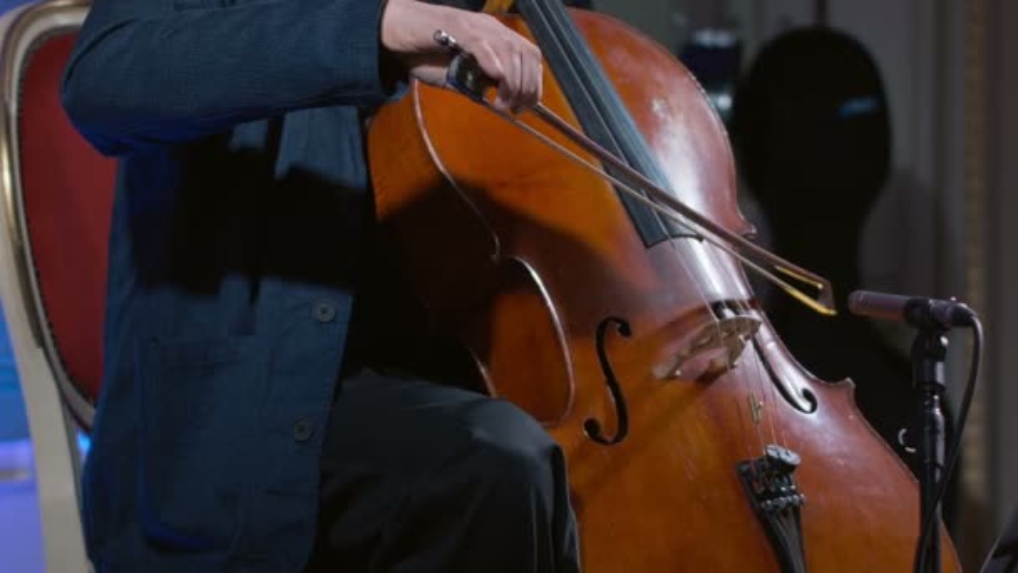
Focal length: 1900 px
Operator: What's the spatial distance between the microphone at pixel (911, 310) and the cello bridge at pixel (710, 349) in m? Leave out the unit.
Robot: 0.19
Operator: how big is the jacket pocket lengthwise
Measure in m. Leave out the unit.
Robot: 0.19
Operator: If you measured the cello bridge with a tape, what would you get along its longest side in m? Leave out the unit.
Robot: 0.10
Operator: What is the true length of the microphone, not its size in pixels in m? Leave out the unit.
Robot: 0.11
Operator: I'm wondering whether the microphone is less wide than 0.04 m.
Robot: Yes.
